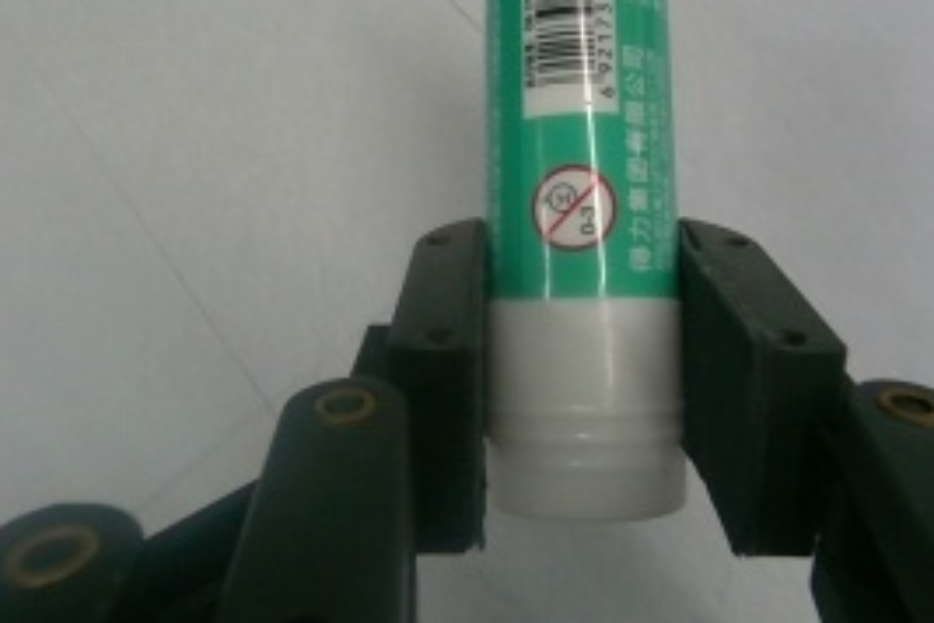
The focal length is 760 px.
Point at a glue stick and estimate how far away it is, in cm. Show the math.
Position in the image: (582, 222)
Edges: (490, 173), (672, 167)
Size in pixels = sqrt((672 - 490)^2 + (173 - 167)^2) = 182 px
True size: about 2.2 cm
Distance = focal length * true size / size in pixels = 760 * 2.2 / 182 = 9.2 cm
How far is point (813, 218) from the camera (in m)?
0.166
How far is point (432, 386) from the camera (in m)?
0.072
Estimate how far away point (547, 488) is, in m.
0.083
